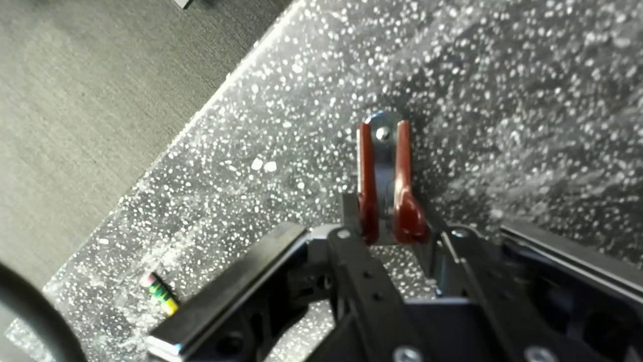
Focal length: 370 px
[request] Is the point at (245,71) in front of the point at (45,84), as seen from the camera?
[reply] yes
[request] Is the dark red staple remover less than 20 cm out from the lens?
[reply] yes
